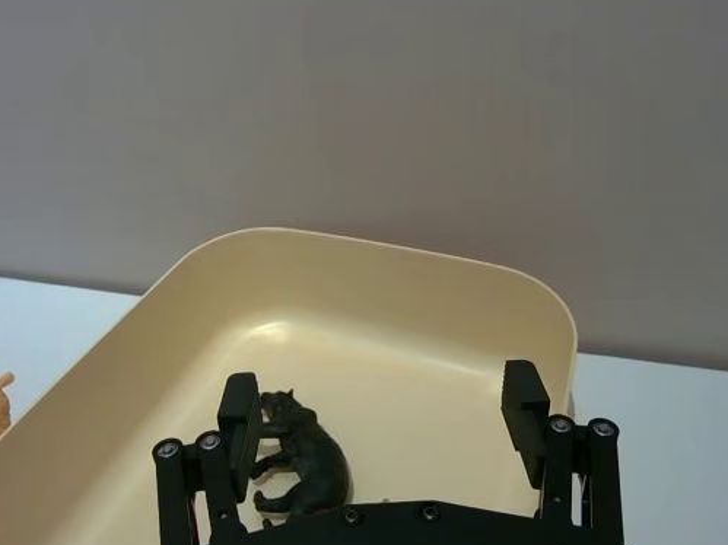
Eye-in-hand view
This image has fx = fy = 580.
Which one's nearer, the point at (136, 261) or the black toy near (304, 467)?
the black toy near (304, 467)
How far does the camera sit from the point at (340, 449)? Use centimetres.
32.4 centimetres
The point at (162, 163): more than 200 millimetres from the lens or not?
yes
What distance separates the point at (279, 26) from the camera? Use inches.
11.0 inches
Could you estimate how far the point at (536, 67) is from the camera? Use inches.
10.2 inches
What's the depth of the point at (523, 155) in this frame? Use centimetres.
29.2 centimetres
